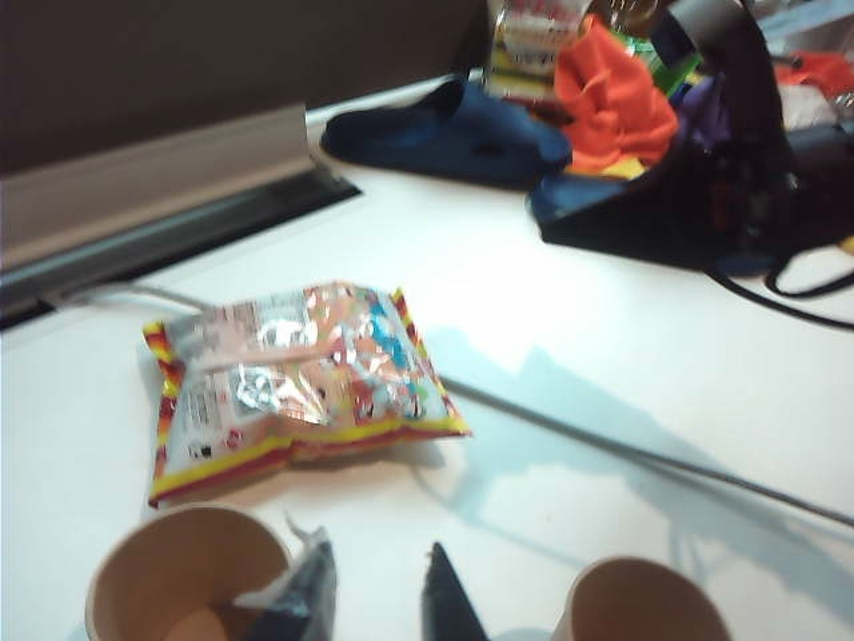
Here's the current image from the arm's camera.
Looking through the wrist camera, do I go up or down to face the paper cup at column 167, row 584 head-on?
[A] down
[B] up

A

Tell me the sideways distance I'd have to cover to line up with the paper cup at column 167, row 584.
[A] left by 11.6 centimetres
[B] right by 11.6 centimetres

A

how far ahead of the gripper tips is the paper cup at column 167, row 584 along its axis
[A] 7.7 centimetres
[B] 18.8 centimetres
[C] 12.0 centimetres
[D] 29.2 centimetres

C

